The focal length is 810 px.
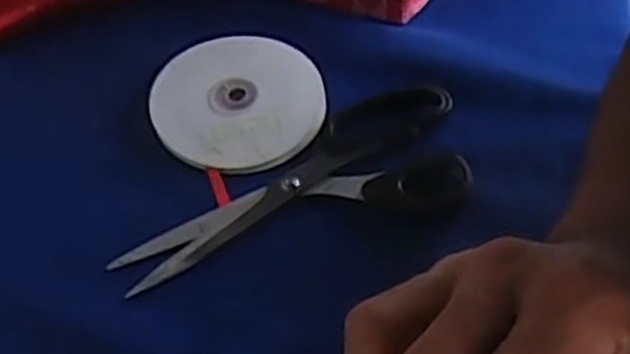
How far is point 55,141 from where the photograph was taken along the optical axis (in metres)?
0.494

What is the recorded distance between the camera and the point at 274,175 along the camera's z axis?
484 millimetres

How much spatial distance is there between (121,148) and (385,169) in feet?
0.519

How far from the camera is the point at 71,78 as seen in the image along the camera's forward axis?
20.49 inches

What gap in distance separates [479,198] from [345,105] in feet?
0.343

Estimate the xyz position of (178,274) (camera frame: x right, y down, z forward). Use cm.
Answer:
(-7.5, 5.3, 44.9)

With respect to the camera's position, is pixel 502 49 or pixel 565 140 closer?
pixel 565 140

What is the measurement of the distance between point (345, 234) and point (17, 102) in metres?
0.220

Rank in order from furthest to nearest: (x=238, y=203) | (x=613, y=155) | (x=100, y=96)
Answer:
(x=100, y=96) → (x=238, y=203) → (x=613, y=155)

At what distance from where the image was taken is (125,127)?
1.662 ft

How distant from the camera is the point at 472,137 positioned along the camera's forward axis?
48.9 cm

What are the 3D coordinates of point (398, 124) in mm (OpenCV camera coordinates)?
(51, -32, 494)

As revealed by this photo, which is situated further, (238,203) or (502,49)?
(502,49)

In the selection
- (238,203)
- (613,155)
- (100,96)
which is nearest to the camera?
(613,155)

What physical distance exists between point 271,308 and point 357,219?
2.82 inches

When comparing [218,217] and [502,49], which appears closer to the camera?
[218,217]

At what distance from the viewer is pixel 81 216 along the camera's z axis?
0.465 metres

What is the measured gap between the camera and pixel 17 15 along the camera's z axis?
53.3 centimetres

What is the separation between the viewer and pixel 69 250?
1.489ft

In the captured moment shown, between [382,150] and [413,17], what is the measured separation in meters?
0.126

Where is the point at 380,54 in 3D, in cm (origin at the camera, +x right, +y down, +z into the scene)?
(4.3, -8.0, 53.3)

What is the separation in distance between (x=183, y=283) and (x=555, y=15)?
0.318 meters

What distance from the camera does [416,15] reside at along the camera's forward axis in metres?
0.565
